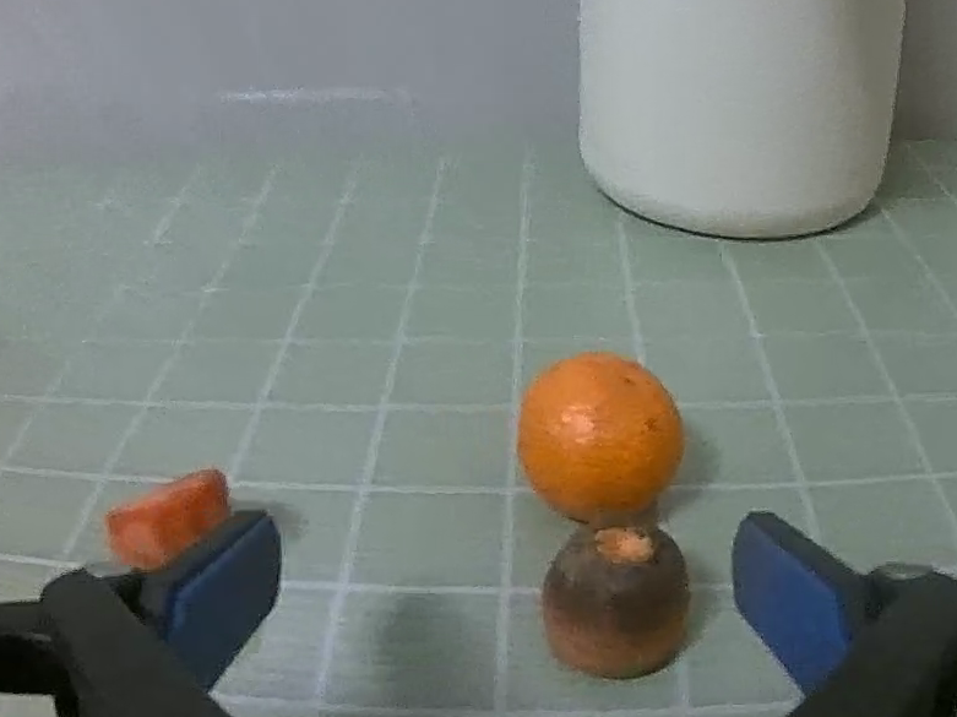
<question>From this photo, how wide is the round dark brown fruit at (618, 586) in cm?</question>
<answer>~2.8 cm.</answer>
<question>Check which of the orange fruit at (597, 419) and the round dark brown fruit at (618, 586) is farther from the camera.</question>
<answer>The orange fruit.</answer>
